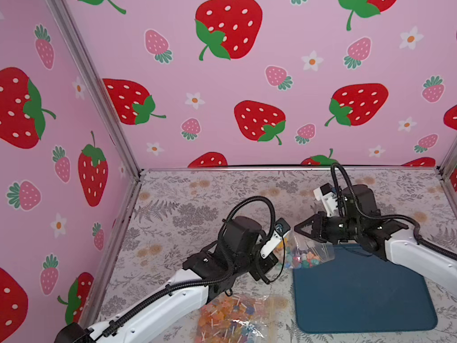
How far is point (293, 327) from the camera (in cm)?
87.4
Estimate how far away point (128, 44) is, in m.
0.909
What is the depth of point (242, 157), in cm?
125.7
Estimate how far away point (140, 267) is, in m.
0.989
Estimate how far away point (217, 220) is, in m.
1.107
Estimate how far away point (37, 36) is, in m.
0.764
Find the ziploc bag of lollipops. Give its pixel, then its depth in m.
(232, 325), 0.860 m
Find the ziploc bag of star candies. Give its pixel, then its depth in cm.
(294, 252), 93.4 cm
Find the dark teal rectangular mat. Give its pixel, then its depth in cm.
(358, 290), 93.7 cm
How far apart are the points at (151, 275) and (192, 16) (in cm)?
73.1
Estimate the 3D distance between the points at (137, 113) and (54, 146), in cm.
31.9
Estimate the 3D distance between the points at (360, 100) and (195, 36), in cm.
54.2
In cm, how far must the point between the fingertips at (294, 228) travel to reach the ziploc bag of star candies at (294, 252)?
11.0
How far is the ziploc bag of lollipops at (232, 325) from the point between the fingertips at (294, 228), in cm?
30.5
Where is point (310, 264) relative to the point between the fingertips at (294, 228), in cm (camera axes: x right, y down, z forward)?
4.7, 10.5, 4.7
